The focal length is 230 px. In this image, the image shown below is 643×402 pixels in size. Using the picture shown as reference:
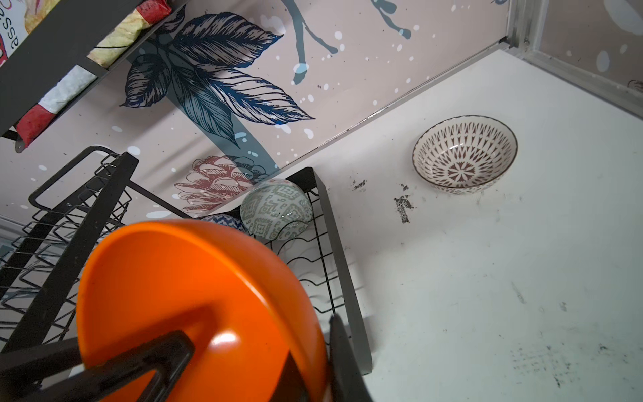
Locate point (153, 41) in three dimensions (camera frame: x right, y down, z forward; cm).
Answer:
(-28.2, -24.8, 38.1)

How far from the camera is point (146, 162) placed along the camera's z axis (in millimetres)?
528

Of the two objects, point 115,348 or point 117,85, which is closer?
point 115,348

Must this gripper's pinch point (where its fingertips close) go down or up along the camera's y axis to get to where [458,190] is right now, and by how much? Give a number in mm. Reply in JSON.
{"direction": "up", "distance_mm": 59}

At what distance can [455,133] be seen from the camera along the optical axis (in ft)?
1.077

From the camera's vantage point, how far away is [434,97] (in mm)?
439

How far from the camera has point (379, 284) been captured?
309 mm

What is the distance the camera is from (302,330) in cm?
6.7

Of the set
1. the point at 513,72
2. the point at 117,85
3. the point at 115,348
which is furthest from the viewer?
the point at 117,85

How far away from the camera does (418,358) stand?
0.249 meters

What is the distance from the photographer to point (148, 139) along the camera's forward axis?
494mm

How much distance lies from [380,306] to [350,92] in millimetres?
401

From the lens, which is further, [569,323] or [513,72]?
[513,72]

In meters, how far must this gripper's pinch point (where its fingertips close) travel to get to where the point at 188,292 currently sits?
0.072

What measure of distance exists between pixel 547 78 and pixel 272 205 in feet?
1.596

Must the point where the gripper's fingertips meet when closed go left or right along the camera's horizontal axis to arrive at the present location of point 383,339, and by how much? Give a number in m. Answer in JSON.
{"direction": "right", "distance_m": 0.078}

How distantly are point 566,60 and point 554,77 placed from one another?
11.0cm

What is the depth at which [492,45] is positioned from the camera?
1.529ft

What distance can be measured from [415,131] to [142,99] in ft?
1.731

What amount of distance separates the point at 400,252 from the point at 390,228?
0.127 feet

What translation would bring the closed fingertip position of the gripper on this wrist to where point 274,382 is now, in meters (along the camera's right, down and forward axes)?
(-0.022, 0.036, 0.018)

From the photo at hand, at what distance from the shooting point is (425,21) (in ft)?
1.380

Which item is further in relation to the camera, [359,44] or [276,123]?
[276,123]

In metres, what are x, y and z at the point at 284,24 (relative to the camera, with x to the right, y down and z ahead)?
(-0.064, -0.284, 0.396)

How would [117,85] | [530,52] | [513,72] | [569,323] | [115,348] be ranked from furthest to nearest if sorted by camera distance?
[530,52] → [117,85] → [513,72] → [569,323] → [115,348]

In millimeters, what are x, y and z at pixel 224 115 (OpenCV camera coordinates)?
(-206, -166, 486)

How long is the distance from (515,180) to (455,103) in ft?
0.585
